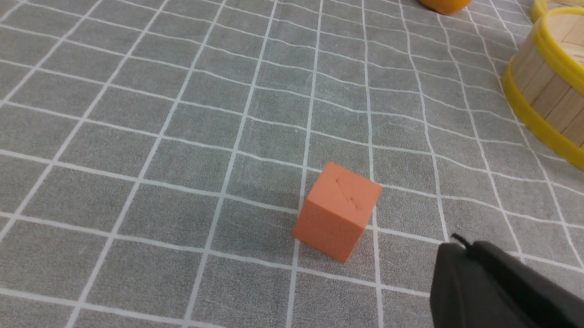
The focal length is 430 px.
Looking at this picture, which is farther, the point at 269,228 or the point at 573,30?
the point at 573,30

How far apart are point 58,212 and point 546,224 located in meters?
0.321

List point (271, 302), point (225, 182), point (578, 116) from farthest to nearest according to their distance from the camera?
point (578, 116), point (225, 182), point (271, 302)

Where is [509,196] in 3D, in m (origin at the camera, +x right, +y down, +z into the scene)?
(0.167, 0.025, 0.326)

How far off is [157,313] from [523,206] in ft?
0.886

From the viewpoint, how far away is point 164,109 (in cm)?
29.1

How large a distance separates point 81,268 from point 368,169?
0.190 meters

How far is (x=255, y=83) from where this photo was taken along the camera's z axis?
0.340m

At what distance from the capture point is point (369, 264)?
0.248 m

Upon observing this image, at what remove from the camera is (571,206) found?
0.336 metres

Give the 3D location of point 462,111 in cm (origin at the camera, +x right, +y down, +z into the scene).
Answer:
(15.6, -4.8, 38.9)

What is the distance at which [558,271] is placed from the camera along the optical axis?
0.282 m

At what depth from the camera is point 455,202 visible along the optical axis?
30.5cm

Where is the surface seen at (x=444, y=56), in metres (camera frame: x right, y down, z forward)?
(0.163, -0.116, 0.458)

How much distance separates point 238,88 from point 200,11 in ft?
0.367

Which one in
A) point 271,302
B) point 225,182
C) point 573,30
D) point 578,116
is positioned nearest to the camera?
point 271,302

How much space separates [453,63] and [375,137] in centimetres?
18.1

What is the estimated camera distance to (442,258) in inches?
4.28

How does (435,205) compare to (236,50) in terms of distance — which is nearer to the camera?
(435,205)

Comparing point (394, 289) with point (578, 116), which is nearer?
point (394, 289)

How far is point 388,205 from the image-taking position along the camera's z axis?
0.939 feet

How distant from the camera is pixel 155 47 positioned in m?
0.339

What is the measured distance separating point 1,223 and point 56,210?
0.94 inches
